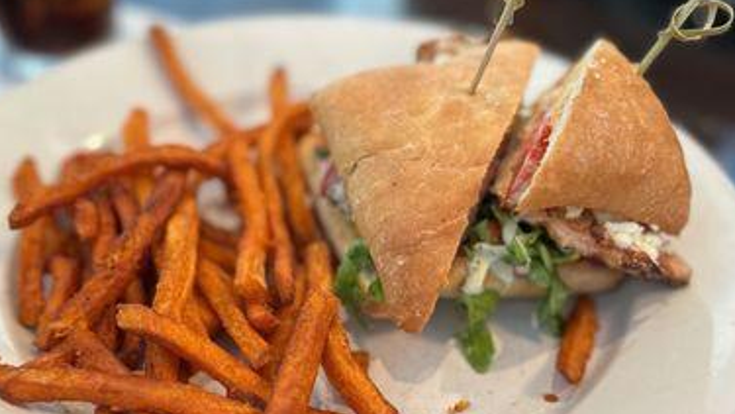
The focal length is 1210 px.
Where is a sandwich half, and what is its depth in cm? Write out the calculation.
Pixel: (426, 181)
Endpoints: (398, 67), (453, 295)
Apparent size = √((453 - 398)² + (295 - 67)²) = 235 px
True size ≈ 8.0 cm
Distance = focal length × true size / apparent size = 1210 × 8.0 / 235 = 41.2 cm
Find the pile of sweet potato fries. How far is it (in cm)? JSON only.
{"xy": [198, 310], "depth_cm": 39.7}
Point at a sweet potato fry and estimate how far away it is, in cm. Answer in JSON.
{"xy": [175, 407], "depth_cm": 34.9}
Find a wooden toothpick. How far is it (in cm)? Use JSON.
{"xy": [510, 4], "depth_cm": 37.7}
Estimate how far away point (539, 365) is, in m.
0.42
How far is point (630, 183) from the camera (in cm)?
40.4
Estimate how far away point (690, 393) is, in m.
0.37
